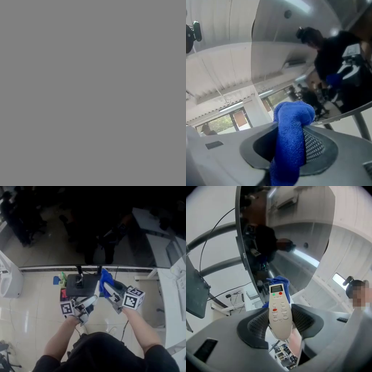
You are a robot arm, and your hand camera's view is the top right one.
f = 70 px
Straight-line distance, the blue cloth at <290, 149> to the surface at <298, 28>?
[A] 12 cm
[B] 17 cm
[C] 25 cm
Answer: C
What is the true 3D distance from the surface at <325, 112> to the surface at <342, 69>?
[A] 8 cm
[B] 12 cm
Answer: B
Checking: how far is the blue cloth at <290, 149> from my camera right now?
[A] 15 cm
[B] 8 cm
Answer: B
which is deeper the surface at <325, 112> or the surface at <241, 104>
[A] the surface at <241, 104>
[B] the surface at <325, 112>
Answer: A
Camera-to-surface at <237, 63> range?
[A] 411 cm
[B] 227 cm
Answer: B
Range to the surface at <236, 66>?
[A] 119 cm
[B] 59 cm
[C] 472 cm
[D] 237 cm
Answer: D
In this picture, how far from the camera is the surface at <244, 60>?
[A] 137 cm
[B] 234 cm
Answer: B
